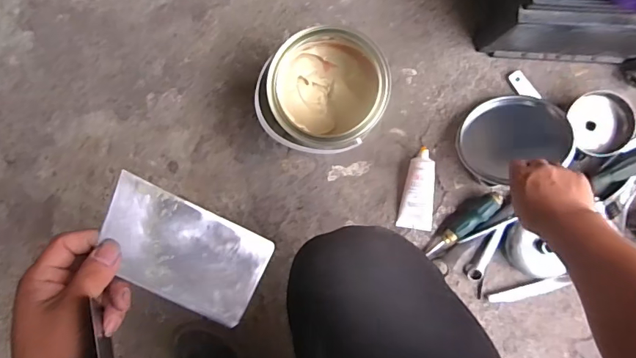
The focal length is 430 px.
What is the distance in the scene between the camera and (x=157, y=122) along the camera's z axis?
74.4 cm

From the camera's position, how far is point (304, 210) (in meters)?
0.73

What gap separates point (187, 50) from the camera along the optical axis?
740 mm

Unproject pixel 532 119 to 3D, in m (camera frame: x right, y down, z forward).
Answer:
(0.359, -0.101, 0.780)

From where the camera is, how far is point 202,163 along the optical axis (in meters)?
0.73

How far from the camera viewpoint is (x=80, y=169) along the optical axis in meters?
0.75

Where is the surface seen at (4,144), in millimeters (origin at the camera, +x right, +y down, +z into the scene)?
(-581, -65, 741)

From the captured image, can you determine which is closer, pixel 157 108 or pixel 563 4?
pixel 563 4

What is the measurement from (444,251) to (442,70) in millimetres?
285

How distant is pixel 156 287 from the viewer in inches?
12.93

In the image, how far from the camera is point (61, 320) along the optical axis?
0.27 metres

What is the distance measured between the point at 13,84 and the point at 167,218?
0.64 meters

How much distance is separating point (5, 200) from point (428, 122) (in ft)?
2.50

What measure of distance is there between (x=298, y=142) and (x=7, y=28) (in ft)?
2.05

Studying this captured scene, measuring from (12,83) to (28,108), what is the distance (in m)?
0.06

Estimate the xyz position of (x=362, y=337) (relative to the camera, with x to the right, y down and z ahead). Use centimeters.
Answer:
(3.9, 14.5, 40.0)

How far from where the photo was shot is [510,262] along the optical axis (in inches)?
27.93

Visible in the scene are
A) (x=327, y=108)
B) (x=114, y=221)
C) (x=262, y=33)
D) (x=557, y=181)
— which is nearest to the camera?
(x=114, y=221)

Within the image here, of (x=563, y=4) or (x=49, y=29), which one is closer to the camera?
(x=563, y=4)

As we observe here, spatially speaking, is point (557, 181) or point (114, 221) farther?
point (557, 181)

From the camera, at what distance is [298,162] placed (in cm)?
73.2

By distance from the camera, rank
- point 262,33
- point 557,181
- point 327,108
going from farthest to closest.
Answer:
point 262,33 → point 327,108 → point 557,181

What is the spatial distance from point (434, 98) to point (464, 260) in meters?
0.26
